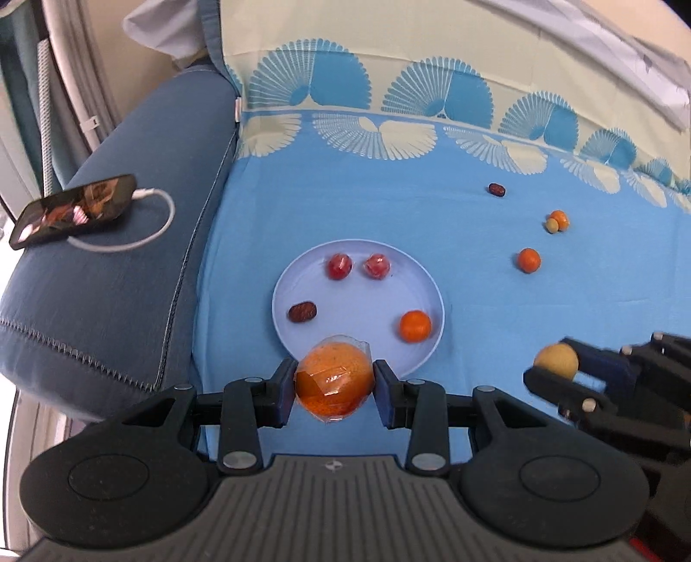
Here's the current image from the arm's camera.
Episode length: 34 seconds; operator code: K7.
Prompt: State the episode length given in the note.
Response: 34 seconds

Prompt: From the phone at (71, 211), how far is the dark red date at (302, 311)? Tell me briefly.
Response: Roughly 28.6 centimetres.

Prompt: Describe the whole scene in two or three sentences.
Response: A black gripper holds an orange fruit in clear wrapping above a pale lavender plate on a blue cloth with a fan-shaped pattern. Small red, brown and orange fruits sit on the plate and scattered on the cloth, and a second black gripper at the right holds a small yellowish-brown round item. A phone with a white cable rests on a dark blue padded armrest at the left.

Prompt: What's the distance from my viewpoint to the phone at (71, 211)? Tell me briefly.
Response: Roughly 24.1 centimetres.

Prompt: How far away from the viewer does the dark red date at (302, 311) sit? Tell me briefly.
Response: 36.4 centimetres from the camera.

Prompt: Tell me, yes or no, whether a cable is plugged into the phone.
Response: Yes, a white cable is plugged into the phone.

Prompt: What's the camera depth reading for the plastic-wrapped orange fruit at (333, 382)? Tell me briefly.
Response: Around 12.3 centimetres.

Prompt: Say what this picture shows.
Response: It shows two black grippers holding round items over a blue cloth, with a plate of small fruits below and a phone on an armrest to the left.

